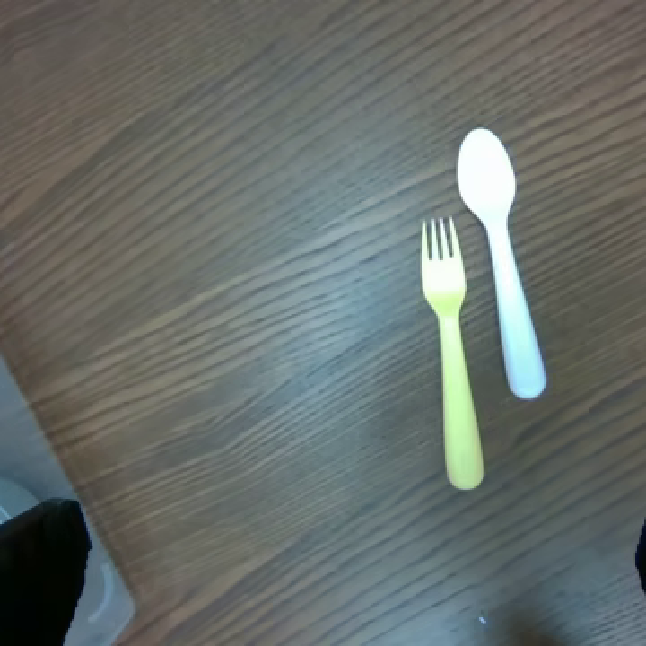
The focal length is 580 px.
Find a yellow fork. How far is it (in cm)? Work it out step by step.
Pixel: (444, 277)
Endpoints: (436, 219), (469, 488)
Span in the image = √((469 - 436)² + (488 - 219)²) = 271 px
True span ≈ 16.4 cm
Distance = focal length · true span / span in the image = 580 · 16.4 / 271 = 35.1 cm
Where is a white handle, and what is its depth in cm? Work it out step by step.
Pixel: (515, 325)
Endpoints: (489, 228), (532, 397)
Span in the image = √((532 - 489)² + (397 - 228)²) = 174 px
True span ≈ 10.3 cm
Distance = focal length · true span / span in the image = 580 · 10.3 / 174 = 34.3 cm
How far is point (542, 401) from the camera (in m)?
0.350
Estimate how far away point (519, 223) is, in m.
0.351
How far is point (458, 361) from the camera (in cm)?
35.1
